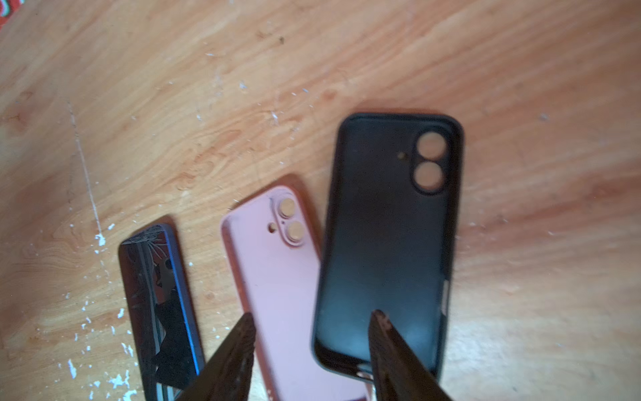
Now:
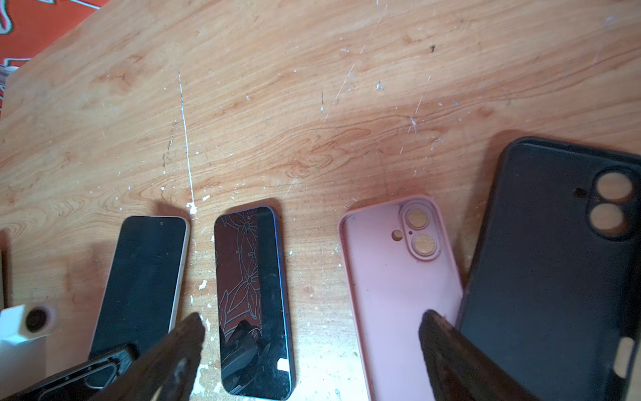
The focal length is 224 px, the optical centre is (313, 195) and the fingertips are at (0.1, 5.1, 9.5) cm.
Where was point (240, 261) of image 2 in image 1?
[147, 282]
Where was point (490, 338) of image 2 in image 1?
[350, 306]
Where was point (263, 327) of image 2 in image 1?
[173, 342]
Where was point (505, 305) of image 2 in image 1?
[358, 274]
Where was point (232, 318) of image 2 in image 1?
[147, 340]
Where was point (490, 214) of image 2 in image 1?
[337, 193]
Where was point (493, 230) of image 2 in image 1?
[341, 207]
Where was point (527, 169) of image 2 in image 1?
[361, 144]
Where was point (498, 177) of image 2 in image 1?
[337, 156]
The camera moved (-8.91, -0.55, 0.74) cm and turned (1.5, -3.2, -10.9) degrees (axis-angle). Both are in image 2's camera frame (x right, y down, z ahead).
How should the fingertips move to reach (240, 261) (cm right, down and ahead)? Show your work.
In image 1: (147, 282)
Lens distortion: small
With the camera's turn undone = (147, 282) rotated by (-1.5, 3.2, 10.9) degrees = (151, 254)
Parallax in x = 151 − 240 = -89 px
Pixels from centre = 151 − 313 = -162 px
Depth = (focal length × move right − pixels from centre × move ahead) / parallax = (224 × (-8.91) − (-162) × 0.74) / (-89) = (-1995.84 − (-119.88)) / (-89) = -1875.96 / (-89) = 21.1 cm
Right of the camera ≈ -6.9 cm
Down from the camera ≈ 5.7 cm
From the fingertips = (right, down, depth) − fingertips = (-6.9, 5.7, 21.1) − (0.1, 5.1, 9.5) = (-7.0, 0.6, 11.6) cm
Between the fingers? no
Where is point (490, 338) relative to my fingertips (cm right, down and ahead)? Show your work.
In image 1: (350, 306)
Lens distortion: small
With the camera's turn undone = (350, 306) rotated by (-1.5, 3.2, 10.9) degrees = (341, 321)
Parallax in x = 341 − 490 = -149 px
Pixels from centre = 341 − 313 = 28 px
Depth = (focal length × move right − pixels from centre × move ahead) / parallax = (224 × (-8.91) − 28 × 0.74) / (-149) = (-1995.84 − 20.72) / (-149) = -2016.56 / (-149) = 13.5 cm
Right of the camera ≈ 10.6 cm
Down from the camera ≈ 8.0 cm
From the fingertips = (right, down, depth) − fingertips = (10.6, 8.0, 13.5) − (0.1, 5.1, 9.5) = (10.5, 2.9, 4.0) cm
Between the fingers? no
